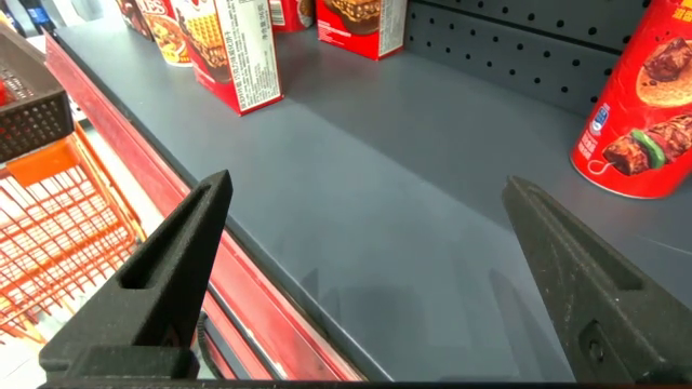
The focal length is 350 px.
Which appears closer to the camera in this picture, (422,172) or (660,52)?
(660,52)

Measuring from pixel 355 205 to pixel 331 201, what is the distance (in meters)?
0.016

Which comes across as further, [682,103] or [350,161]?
[350,161]

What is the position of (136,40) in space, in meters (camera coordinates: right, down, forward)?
(-0.265, -0.195, 0.447)

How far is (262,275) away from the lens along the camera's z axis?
19.3 centimetres

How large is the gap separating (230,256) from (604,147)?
243 mm

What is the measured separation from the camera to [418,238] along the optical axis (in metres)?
0.205

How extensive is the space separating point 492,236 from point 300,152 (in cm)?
14.5

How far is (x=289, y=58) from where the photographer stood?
388 millimetres

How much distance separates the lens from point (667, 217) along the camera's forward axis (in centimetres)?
21.3

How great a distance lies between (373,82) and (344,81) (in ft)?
0.094

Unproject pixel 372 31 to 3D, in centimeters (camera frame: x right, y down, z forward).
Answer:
(2.9, -17.1, 37.2)

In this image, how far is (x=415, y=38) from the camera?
39.7 cm

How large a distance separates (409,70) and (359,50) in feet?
0.234

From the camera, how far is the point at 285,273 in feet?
0.623

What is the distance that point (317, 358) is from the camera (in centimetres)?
16.9

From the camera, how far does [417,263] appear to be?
19.3 centimetres

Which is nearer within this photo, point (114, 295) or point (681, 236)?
point (114, 295)

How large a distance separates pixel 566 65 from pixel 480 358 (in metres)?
0.266

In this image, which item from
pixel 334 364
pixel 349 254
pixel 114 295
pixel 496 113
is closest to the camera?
pixel 114 295

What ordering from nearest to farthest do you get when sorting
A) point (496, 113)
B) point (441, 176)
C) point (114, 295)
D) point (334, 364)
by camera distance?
point (114, 295)
point (334, 364)
point (441, 176)
point (496, 113)

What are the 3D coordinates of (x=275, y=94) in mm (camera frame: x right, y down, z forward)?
(-62, -88, 315)

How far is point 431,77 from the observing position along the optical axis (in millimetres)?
349
